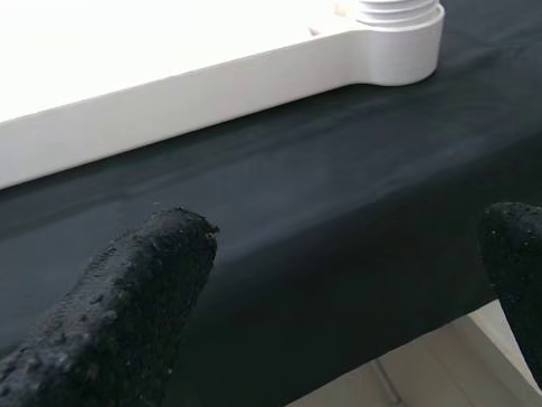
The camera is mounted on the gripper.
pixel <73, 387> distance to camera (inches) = 2.3
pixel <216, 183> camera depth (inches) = 8.0
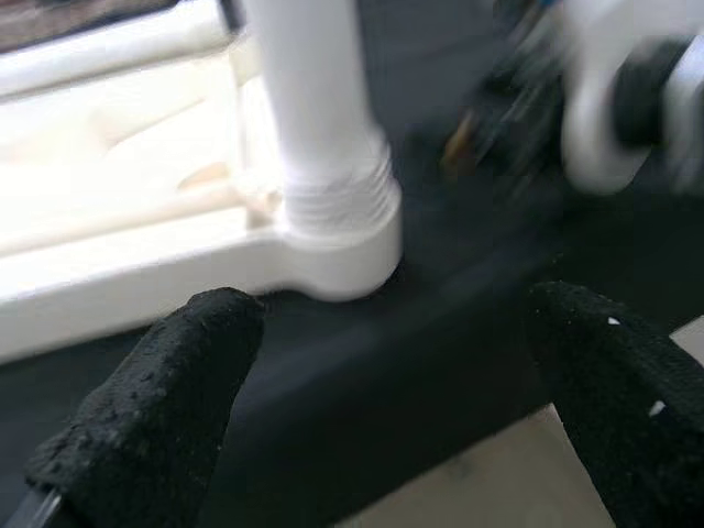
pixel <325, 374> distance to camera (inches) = 6.8
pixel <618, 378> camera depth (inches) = 2.8
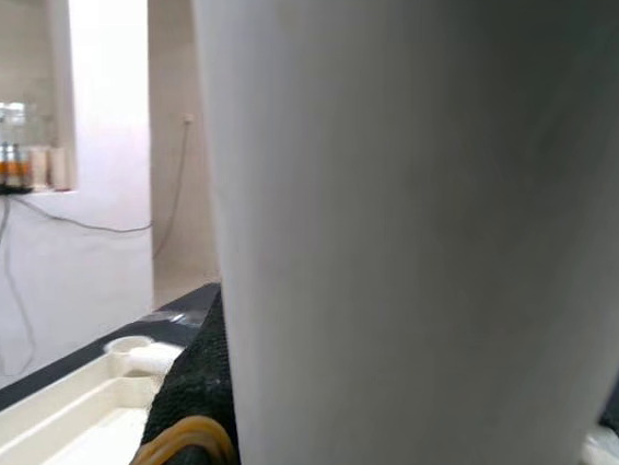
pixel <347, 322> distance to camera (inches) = 2.2
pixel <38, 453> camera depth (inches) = 13.7
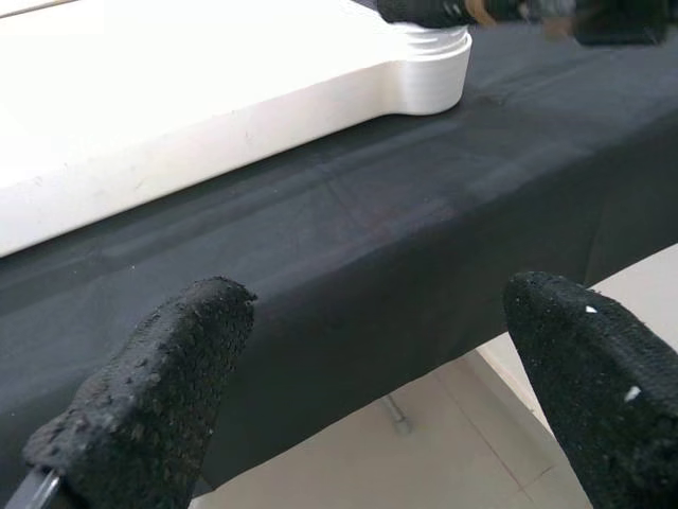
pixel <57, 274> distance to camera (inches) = 7.3
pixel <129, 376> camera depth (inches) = 2.4
